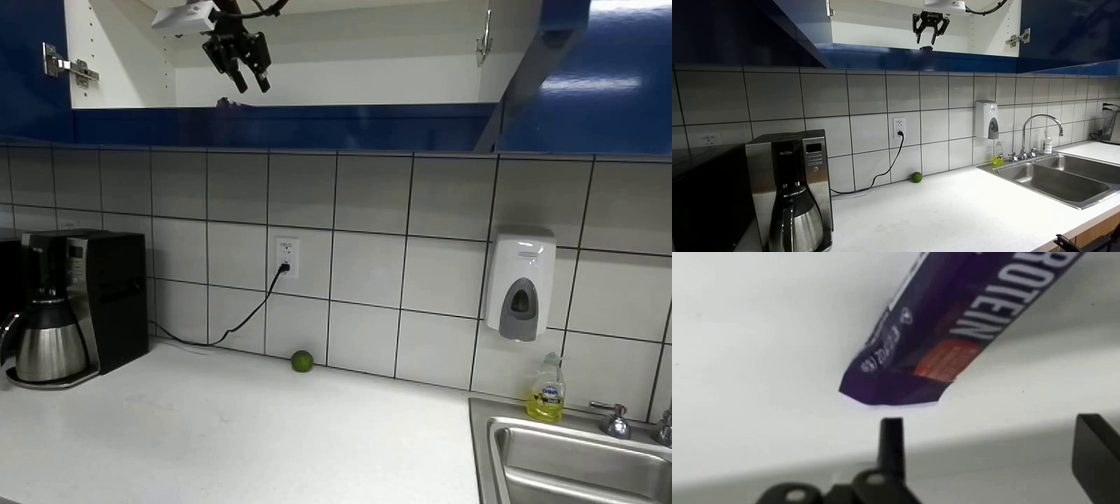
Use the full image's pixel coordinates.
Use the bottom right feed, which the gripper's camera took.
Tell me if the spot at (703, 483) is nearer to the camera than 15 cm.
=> No.
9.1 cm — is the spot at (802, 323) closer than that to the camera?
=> No.
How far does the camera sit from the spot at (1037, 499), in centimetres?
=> 36
